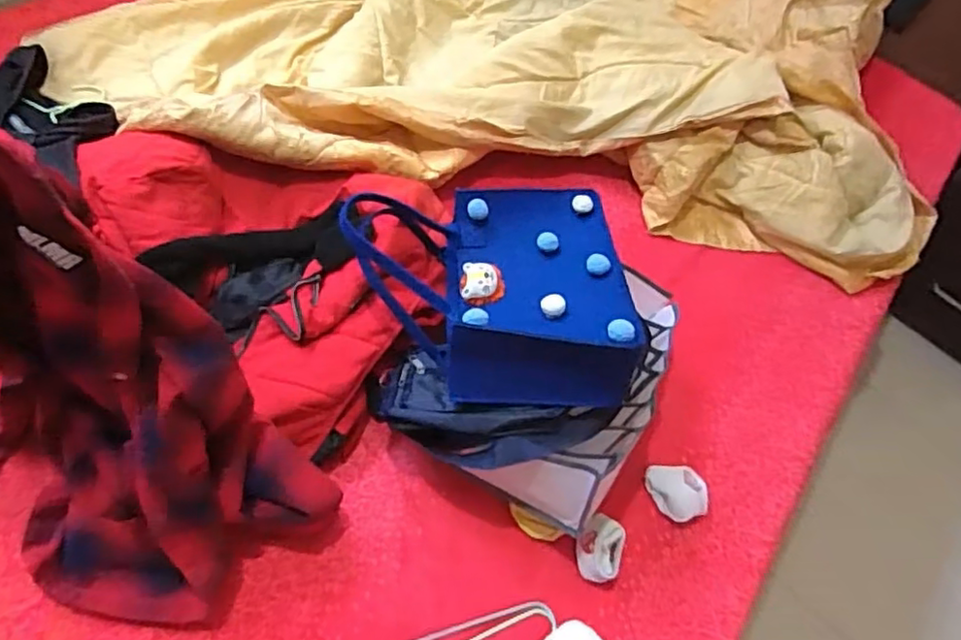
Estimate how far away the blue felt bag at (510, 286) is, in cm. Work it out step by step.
Opposite edges: (345, 200), (626, 396)
Actual span: about 42.5 cm
Span in the image = sqrt((626 - 345)^2 + (396 - 200)^2) = 343 px
Focal length: about 630 px
Distance from the camera = focal length * actual span / span in the image = 630 * 42.5 / 343 = 78.1 cm
